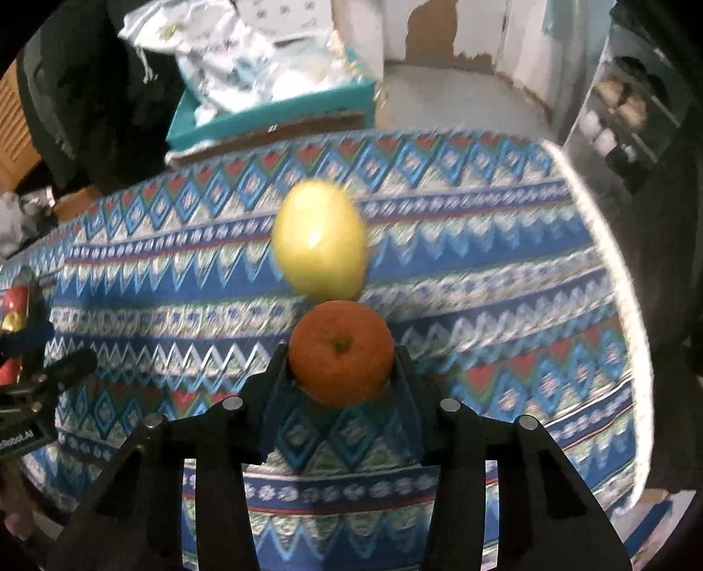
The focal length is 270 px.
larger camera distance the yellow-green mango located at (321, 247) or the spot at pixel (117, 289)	The spot at pixel (117, 289)
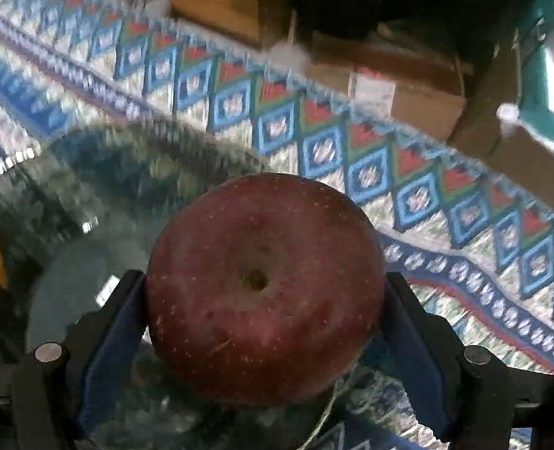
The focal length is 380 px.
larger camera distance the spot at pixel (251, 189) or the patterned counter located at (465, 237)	The patterned counter located at (465, 237)
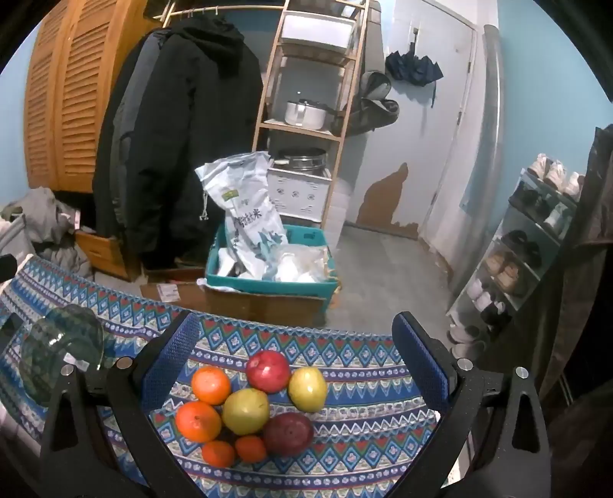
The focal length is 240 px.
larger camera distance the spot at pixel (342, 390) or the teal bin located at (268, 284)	The teal bin located at (268, 284)
